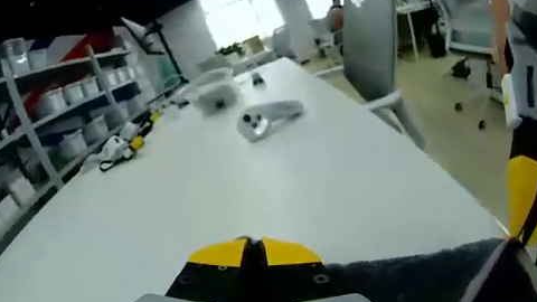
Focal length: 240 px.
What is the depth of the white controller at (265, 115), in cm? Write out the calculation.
Real size ≈ 11.4 cm
Edge pixels: (240, 132), (290, 100)
Apparent size = sqrt((290 - 240)^2 + (132 - 100)^2) = 59 px
Depth = focal length * real size / apparent size = 240 * 11.4 / 59 = 46.4 cm
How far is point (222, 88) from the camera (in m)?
0.751
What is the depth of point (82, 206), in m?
0.505
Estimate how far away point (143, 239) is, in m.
0.279
